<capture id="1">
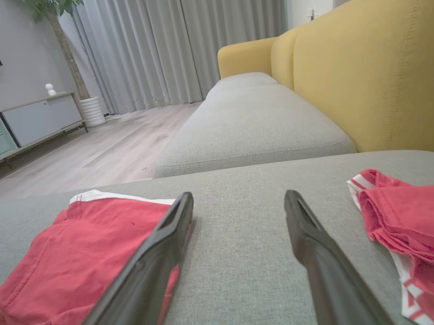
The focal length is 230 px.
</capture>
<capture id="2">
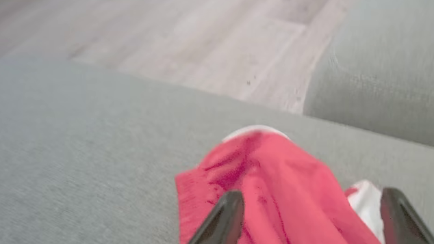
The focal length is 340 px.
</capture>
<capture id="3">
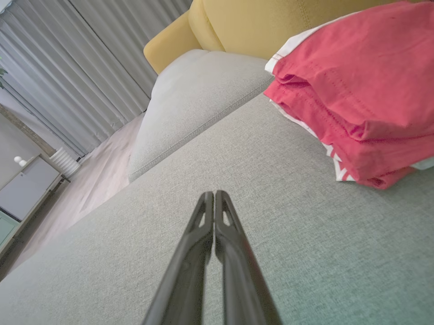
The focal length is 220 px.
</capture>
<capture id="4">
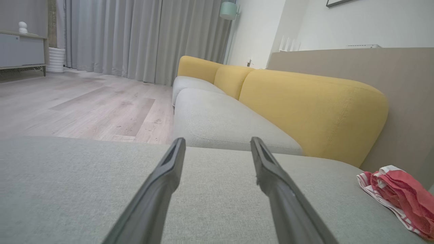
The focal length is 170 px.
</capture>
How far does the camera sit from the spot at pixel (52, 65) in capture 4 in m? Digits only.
2.24
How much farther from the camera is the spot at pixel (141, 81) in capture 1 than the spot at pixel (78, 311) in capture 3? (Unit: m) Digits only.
3.44
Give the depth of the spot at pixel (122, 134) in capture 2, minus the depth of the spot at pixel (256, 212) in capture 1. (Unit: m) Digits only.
0.07
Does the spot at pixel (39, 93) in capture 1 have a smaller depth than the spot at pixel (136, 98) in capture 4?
nope
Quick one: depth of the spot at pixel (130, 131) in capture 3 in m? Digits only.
3.02
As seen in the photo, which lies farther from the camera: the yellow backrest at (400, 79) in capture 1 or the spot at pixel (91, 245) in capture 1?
yellow backrest at (400, 79) in capture 1
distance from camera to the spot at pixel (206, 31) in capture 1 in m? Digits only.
3.30
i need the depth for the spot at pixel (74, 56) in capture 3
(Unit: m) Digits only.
3.14
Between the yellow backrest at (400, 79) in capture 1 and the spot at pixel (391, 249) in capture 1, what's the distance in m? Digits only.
0.43
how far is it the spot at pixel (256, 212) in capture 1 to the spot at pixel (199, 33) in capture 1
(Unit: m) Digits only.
3.59
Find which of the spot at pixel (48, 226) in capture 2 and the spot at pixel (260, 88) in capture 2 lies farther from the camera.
spot at pixel (260, 88) in capture 2
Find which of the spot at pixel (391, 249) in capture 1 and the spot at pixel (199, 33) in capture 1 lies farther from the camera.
spot at pixel (199, 33) in capture 1
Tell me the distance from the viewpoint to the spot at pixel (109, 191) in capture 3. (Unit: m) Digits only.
1.68
